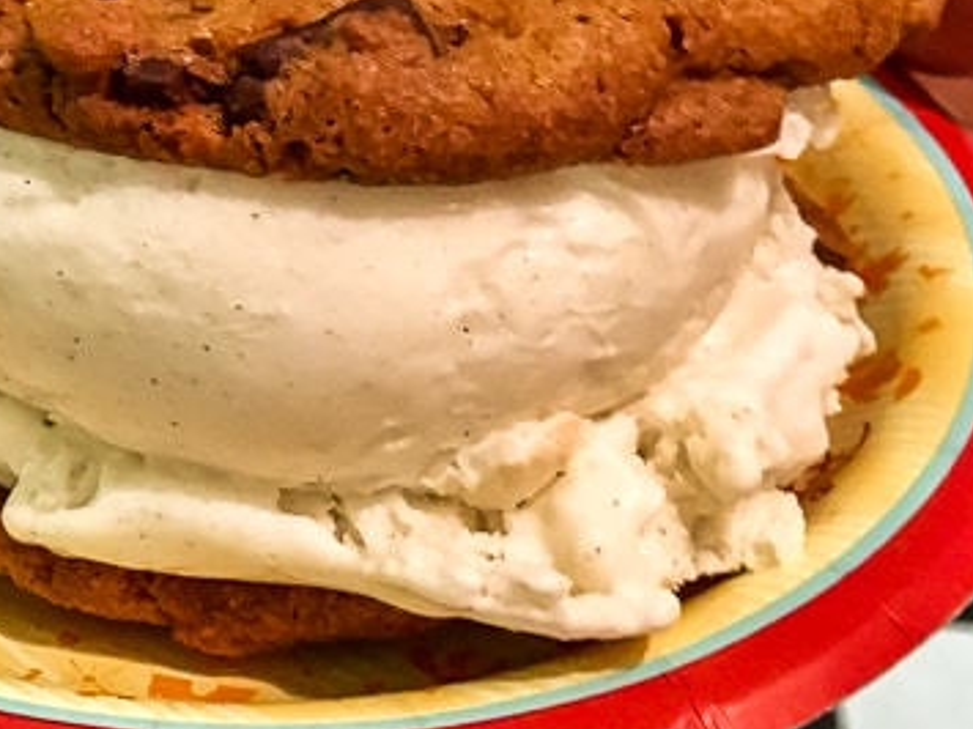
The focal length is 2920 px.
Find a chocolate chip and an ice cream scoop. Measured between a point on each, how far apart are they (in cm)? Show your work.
Chocolate chip: pixel (324, 28), depth ≈ 26.0 cm
Ice cream scoop: pixel (338, 357), depth ≈ 26.3 cm
Gap in the image plane ≈ 2.9 cm
Depth gap = 26.3 - 26.0 = 0.3 cm
Straight-line distance = √(gap in the image plane² + depth gap²) = √(2.9² + 0.3²) = 2.9 cm
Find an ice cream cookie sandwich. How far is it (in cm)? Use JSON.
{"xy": [311, 157], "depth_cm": 25.7}
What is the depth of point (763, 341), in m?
0.29
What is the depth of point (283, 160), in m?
0.26
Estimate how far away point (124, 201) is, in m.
0.26
